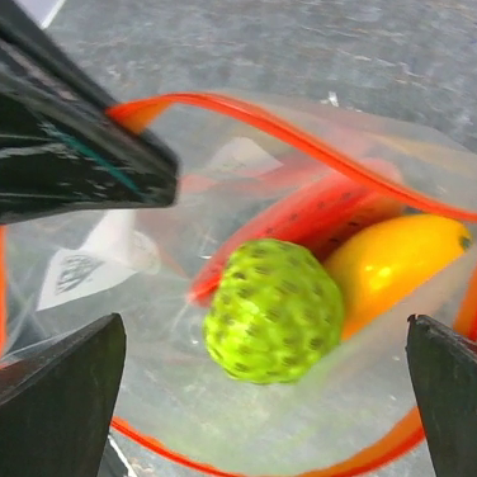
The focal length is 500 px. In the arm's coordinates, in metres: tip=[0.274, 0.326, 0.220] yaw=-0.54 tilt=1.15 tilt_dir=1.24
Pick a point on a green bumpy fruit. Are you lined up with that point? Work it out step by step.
Green bumpy fruit: at (274, 320)
Spot straight below the gripper: (396, 350)
Gap right in the image: about -0.030 m
Gap up in the image: about 0.009 m
Image right, in the arm's axes = (cos(yaw), sin(yaw)) = (cos(-0.54), sin(-0.54)) = (0.858, -0.514)
Image up, in the arm's axes = (-sin(yaw), cos(yaw)) = (0.514, 0.858)
Move = gap right * image right + gap up * image up = -0.030 * (0.858, -0.514) + 0.009 * (0.514, 0.858) = (-0.021, 0.023) m
Target = tip + move = (0.274, 0.326) + (-0.021, 0.023) = (0.253, 0.349) m
Distance to move = sqrt((-0.021)^2 + 0.023^2) = 0.031 m
Lined up (within 0.02 m)? 0.031 >= 0.02, so no
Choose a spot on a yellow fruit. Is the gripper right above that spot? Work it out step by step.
Yellow fruit: at (392, 256)
Spot straight below the gripper: (396, 350)
Gap right in the image: about 0.016 m
Gap up in the image: about 0.045 m
Image right, in the arm's axes = (cos(yaw), sin(yaw)) = (cos(-0.54), sin(-0.54)) = (0.858, -0.514)
Image up, in the arm's axes = (-sin(yaw), cos(yaw)) = (0.514, 0.858)
Move = gap right * image right + gap up * image up = 0.016 * (0.858, -0.514) + 0.045 * (0.514, 0.858) = (0.037, 0.030) m
Target = tip + move = (0.274, 0.326) + (0.037, 0.030) = (0.311, 0.356) m
Distance to move = sqrt(0.037^2 + 0.030^2) = 0.048 m
Lined up (within 0.02 m)? 0.048 >= 0.02, so no
